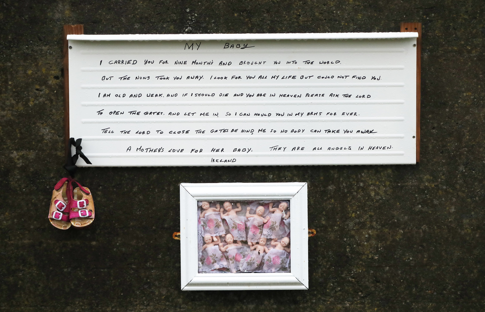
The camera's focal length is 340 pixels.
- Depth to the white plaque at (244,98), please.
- Approx. 0.892 meters
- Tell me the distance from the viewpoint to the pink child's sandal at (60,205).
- Approx. 0.865 meters
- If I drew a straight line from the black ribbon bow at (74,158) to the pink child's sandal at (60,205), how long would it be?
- Approx. 0.122 meters
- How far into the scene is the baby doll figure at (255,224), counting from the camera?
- Approx. 0.879 meters
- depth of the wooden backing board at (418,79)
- Approx. 0.891 meters
